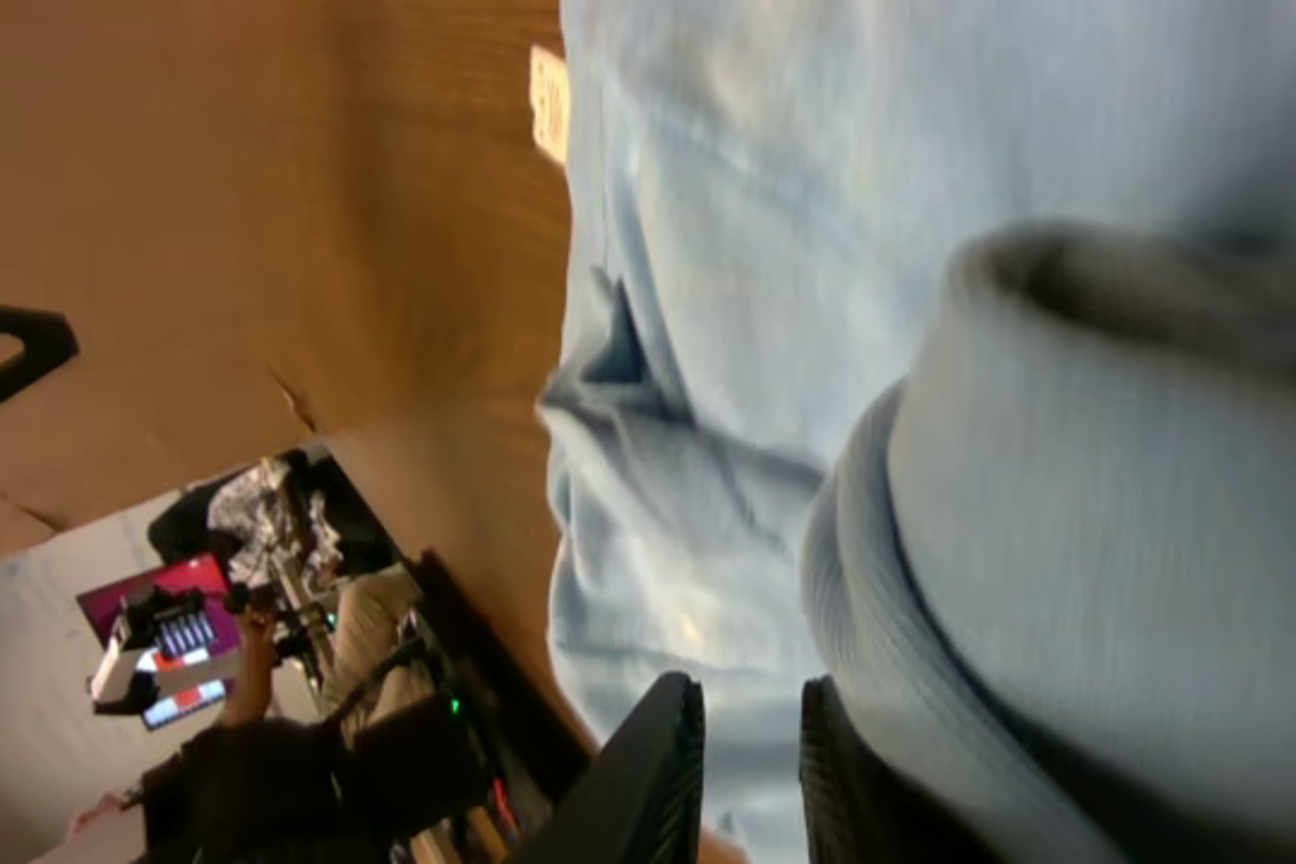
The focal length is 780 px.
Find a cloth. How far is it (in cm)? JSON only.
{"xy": [1165, 543], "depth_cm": 5.9}
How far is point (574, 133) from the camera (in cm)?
19.2
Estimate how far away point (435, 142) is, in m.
0.284
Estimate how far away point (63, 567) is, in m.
3.348
